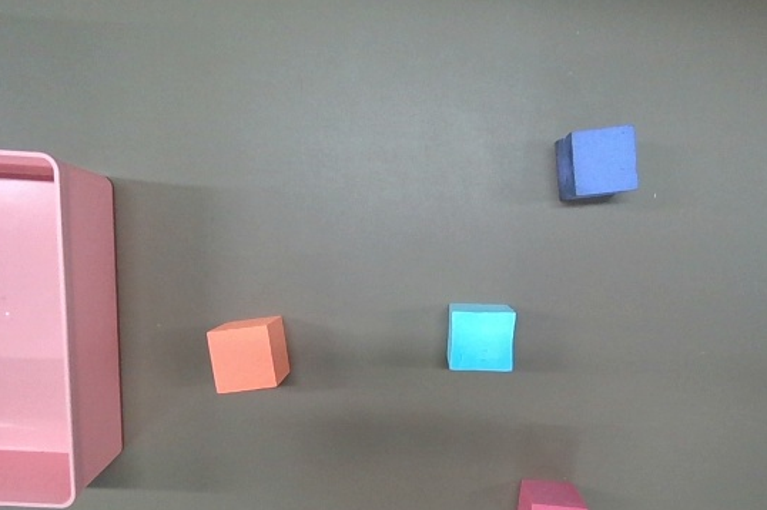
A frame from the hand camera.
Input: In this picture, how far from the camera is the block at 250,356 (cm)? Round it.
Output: Roughly 53 cm.
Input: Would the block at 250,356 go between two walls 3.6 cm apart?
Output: No.
